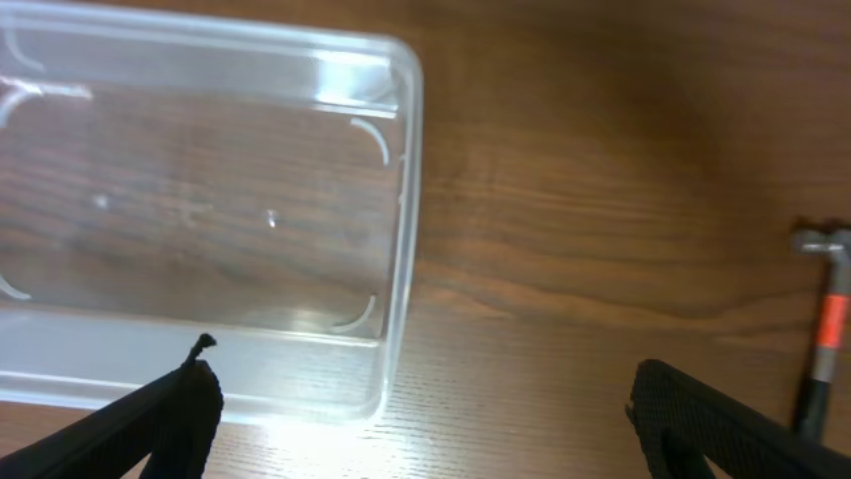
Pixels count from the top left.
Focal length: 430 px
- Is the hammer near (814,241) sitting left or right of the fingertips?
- right
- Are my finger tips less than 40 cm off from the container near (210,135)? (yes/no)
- yes
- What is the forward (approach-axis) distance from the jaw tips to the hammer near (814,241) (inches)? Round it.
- 8 in
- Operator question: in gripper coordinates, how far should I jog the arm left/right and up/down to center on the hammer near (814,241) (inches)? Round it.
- 10 in to the right, 2 in down
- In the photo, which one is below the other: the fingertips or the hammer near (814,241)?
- the fingertips
